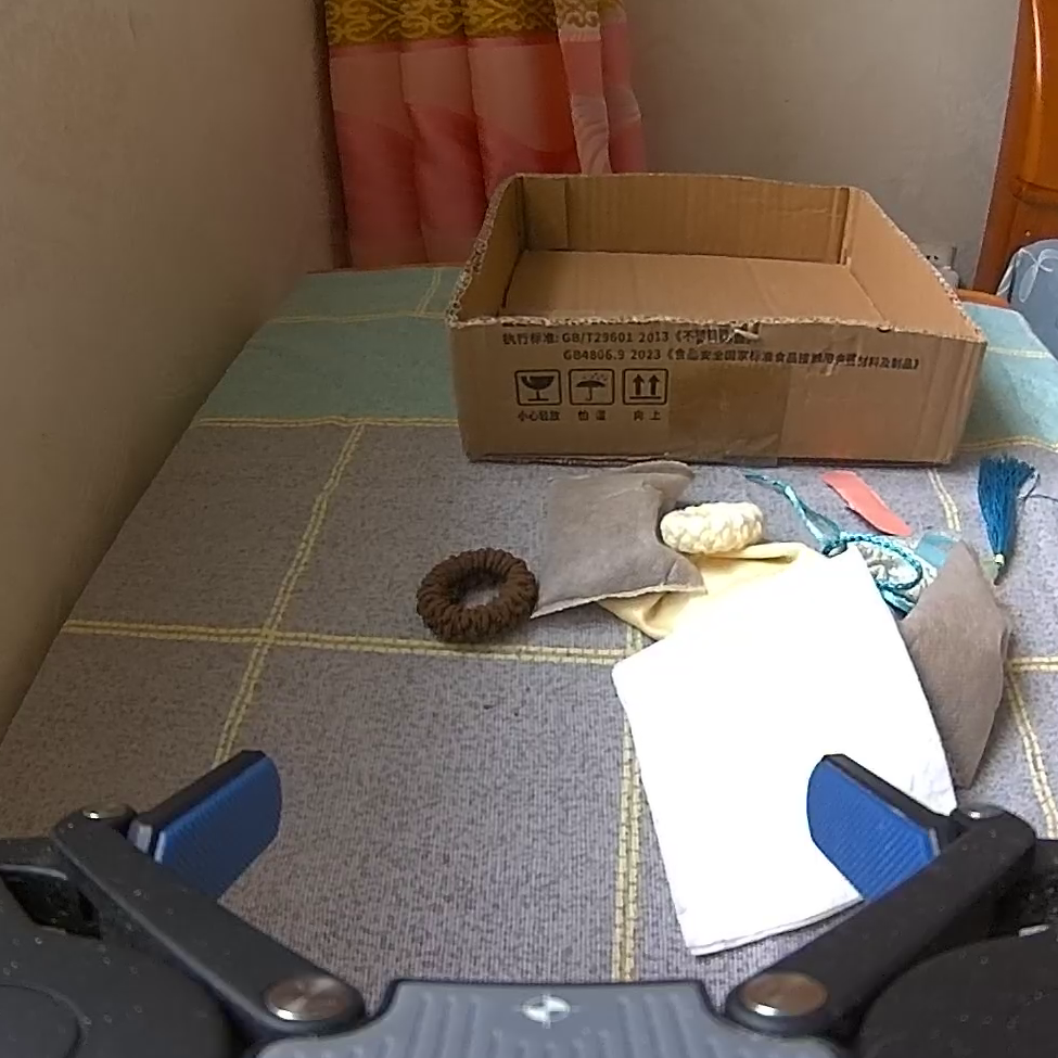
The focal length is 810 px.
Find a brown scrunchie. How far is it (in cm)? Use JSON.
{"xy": [467, 571], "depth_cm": 32.5}
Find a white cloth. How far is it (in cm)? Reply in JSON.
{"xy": [792, 674], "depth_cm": 25.1}
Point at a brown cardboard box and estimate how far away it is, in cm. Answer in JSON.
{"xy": [877, 356], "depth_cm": 33.7}
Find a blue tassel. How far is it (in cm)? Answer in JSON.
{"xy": [1003, 479], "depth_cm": 36.6}
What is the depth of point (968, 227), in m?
1.156
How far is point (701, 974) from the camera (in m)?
0.213
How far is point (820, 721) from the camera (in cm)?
24.0
